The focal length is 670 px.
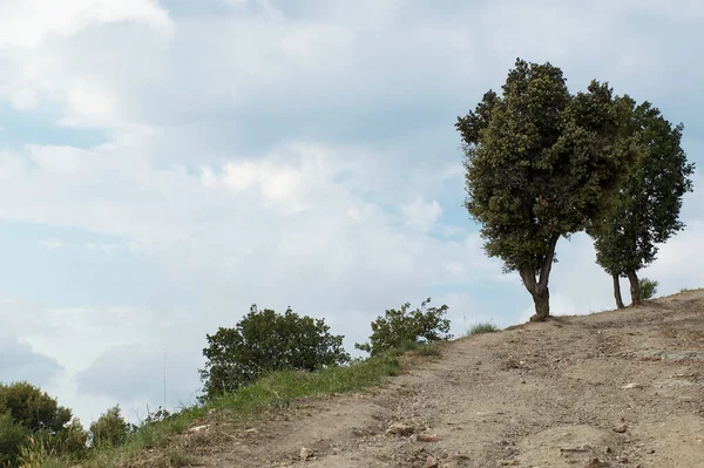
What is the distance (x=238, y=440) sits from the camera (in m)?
9.74

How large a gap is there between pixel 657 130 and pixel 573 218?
15034 millimetres

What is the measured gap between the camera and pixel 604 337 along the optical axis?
24.2 m

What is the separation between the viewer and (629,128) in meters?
38.2

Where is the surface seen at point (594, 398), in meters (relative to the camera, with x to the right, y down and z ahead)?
(5.06, 3.43, 13.95)

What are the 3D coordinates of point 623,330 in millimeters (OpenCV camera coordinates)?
(10570, 3744, 26000)

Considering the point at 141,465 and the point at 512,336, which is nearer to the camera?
the point at 141,465

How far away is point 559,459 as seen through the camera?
8.85 m

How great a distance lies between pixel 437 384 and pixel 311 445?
6480 millimetres

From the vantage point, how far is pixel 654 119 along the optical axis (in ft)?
128

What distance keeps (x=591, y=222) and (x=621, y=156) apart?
2962 mm

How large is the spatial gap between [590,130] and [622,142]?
145cm

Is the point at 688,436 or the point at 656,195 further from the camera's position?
the point at 656,195

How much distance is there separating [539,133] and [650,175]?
1313cm

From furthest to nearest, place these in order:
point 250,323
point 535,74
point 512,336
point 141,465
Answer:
point 250,323 → point 535,74 → point 512,336 → point 141,465

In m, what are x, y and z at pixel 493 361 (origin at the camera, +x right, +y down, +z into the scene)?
(4.12, 3.73, 19.47)

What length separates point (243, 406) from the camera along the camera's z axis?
11.6 metres

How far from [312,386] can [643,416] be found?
6291 mm

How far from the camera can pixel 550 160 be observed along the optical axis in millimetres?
27219

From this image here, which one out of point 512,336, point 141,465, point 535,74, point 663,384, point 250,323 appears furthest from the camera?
point 250,323

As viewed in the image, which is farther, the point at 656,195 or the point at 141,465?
the point at 656,195

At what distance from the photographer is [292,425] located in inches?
418

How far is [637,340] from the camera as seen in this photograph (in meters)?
22.5
